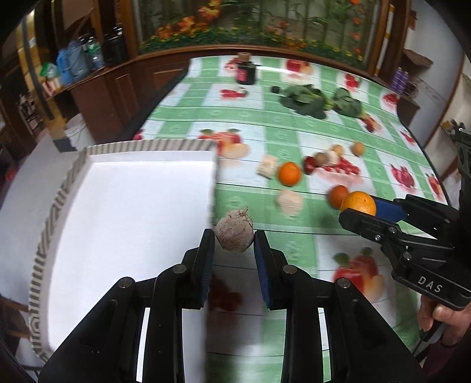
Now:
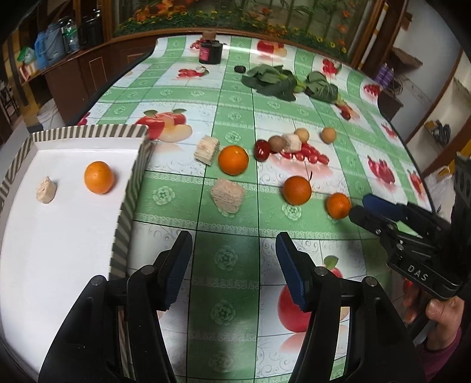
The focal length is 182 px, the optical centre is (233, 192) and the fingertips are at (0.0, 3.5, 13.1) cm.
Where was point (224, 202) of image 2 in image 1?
[288, 207]
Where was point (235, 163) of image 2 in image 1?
[292, 176]
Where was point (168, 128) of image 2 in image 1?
[228, 146]
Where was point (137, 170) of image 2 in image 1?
[213, 180]
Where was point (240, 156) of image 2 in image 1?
[295, 171]
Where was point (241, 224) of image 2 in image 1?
[301, 225]
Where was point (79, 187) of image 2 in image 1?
[148, 196]
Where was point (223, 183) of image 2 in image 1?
[286, 193]
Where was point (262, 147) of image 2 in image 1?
[310, 163]
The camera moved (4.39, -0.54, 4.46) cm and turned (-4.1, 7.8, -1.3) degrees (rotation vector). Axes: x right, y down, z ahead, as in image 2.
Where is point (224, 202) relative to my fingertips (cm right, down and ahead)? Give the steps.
Match in image 1: (288, 207)
Lens distortion: small
With the camera's turn undone = (288, 207) rotated by (4.1, -7.8, 1.3) degrees = (262, 195)
Shift in x = 262 - 224 = 38 px
Pixels from centre = 262 - 233 = 29 px
Depth = (focal length · move right - pixels from centre · move ahead) / shift = (182 · 4.39 - 29 · 4.46) / 38 = (798.98 - 129.34) / 38 = 669.64 / 38 = 17.6 cm
Right of the camera = (x - centre x) · depth / focal length = (224 - 233) · 17.6 / 182 = -0.9 cm
Down from the camera = (y - centre y) · depth / focal length = (202 - 192) · 17.6 / 182 = 1.0 cm
From the fingertips = (right, down, depth) - fingertips = (-0.9, 1.0, 17.6) - (0.0, 3.5, 13.1) = (-0.9, -2.5, 4.5) cm
Is that point where the fingertips would close? no
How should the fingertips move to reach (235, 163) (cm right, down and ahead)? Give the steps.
Match in image 1: (292, 176)
Lens distortion: too large to triangulate
Estimated depth ≈ 18.3 cm
Right of the camera = (x - centre x) · depth / focal length = (235 - 233) · 18.3 / 182 = 0.2 cm
Down from the camera = (y - centre y) · depth / focal length = (163 - 192) · 18.3 / 182 = -2.9 cm
From the fingertips = (right, down, depth) - fingertips = (0.2, -2.9, 18.3) - (0.0, 3.5, 13.1) = (0.2, -6.4, 5.2) cm
Is that point where the fingertips would close? no
